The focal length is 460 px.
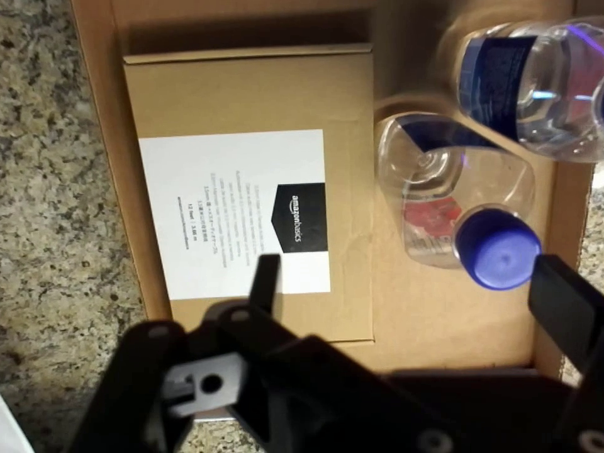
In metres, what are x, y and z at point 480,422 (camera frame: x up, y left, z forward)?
(-0.036, -0.032, 0.082)

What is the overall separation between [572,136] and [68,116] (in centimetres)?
33.1

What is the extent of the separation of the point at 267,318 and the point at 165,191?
0.24 metres

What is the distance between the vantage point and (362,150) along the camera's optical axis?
321 millimetres

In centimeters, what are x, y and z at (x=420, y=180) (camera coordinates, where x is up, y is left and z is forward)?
(2.3, -5.8, 22.4)

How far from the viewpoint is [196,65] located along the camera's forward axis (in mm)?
303

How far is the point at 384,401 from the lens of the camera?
7.7cm

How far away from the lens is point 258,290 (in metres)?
0.13

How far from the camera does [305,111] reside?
312 millimetres

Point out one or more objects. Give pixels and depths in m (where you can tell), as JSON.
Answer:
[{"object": "flat carton", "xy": [255, 194], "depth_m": 0.335}, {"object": "shallow cardboard tray", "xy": [464, 315], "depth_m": 0.397}, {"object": "speckled counter", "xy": [31, 158], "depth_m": 0.362}, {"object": "clear blue-capped bottle", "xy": [464, 194]}]

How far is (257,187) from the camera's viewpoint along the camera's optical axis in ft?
1.09

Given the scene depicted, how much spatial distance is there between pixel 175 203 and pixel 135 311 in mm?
127

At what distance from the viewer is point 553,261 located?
0.15 metres

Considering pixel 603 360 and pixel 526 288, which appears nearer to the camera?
pixel 603 360

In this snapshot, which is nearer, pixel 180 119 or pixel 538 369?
pixel 180 119

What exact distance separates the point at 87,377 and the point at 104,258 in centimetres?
12.8

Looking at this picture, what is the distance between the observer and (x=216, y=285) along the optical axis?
0.36 metres

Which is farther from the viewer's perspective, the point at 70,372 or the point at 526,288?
the point at 70,372
